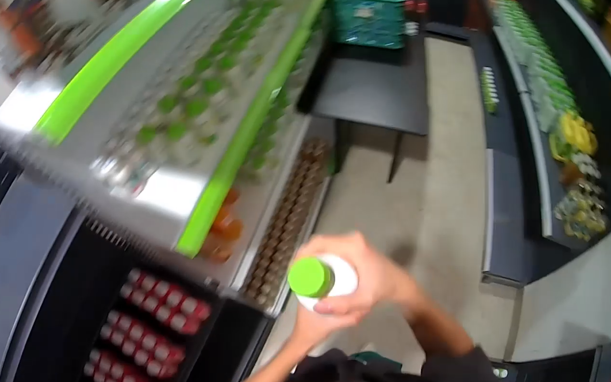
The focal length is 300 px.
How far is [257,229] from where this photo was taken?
1051mm

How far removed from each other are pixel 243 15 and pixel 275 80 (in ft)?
0.92

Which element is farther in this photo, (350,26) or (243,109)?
(350,26)

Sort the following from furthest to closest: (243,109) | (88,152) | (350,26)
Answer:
(350,26) → (243,109) → (88,152)

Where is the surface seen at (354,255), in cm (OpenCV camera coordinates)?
(5.7, 7.2, 32.9)

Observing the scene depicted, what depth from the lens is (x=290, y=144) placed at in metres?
1.22

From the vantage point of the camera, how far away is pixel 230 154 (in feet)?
2.44

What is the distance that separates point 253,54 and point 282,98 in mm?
395

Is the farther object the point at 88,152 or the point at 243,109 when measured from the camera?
the point at 243,109

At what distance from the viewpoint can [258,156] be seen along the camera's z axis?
3.539 ft

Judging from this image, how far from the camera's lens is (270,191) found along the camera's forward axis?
3.639ft

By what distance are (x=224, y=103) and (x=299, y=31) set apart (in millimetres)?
467

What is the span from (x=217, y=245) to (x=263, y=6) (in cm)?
82.1

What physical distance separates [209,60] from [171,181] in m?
0.46

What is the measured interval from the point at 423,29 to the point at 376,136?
0.79 meters

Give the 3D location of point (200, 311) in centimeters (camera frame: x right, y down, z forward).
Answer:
(-31.5, 37.8, 82.2)

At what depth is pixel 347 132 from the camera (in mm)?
1963

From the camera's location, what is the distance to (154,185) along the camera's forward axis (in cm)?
97.4

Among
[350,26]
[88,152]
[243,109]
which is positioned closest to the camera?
[88,152]

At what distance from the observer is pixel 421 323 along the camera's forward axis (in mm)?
358

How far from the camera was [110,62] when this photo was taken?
314mm

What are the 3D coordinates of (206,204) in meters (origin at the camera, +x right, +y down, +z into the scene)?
(-0.234, 0.033, 0.671)
